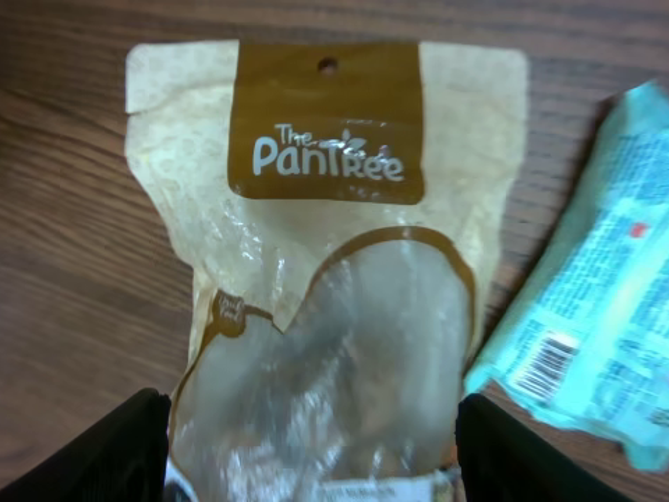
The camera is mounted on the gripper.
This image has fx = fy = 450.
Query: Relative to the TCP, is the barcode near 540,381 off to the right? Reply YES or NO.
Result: YES.
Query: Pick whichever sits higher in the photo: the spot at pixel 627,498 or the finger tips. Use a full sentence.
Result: In the photo, the finger tips appear higher than the spot at pixel 627,498.
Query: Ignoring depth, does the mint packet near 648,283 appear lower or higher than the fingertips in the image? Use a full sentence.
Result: The mint packet near 648,283 is higher in the image.
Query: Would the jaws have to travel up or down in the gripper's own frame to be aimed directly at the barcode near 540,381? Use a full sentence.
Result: In the gripper's frame, the vertical direction toward the barcode near 540,381 is down.
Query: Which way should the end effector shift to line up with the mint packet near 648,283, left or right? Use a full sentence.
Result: To bring the tool in line with the mint packet near 648,283, nudge it right.
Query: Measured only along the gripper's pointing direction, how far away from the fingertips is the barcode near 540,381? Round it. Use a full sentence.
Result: Moving straight along its axis, the tool tip reaches the level of the barcode near 540,381 after 6 centimetres.
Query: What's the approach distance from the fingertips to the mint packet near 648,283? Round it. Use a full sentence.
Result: To be level with the mint packet near 648,283, the gripper must still advance 7 centimetres.
